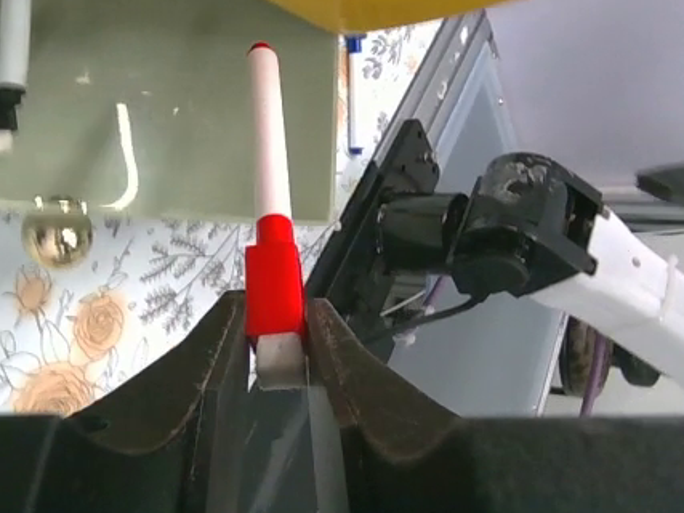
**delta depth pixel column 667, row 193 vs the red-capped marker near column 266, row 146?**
3.0 centimeters, approximately.

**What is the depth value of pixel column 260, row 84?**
Its depth is about 18.1 centimeters.

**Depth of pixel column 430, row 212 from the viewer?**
About 45.5 centimeters from the camera.

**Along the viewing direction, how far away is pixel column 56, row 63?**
The depth is 23.2 centimeters.

